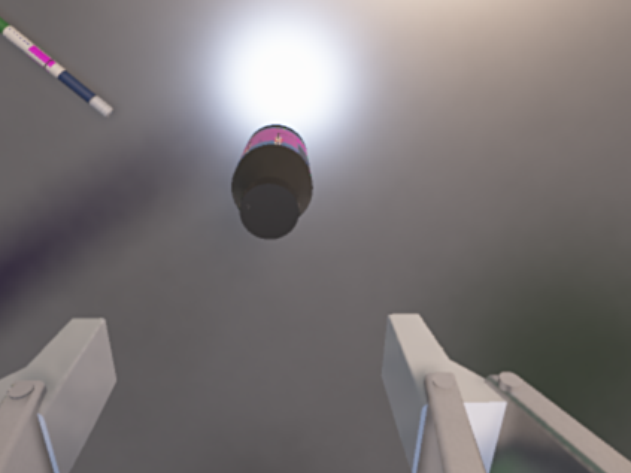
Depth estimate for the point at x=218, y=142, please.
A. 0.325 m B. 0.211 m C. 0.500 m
A
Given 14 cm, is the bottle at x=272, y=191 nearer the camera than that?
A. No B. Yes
A
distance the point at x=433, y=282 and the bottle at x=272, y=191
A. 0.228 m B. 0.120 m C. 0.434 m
A
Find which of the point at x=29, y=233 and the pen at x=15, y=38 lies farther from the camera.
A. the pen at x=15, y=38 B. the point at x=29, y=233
B
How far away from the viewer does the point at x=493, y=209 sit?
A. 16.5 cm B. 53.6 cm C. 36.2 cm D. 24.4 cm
C
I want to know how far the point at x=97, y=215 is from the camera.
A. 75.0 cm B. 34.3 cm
B
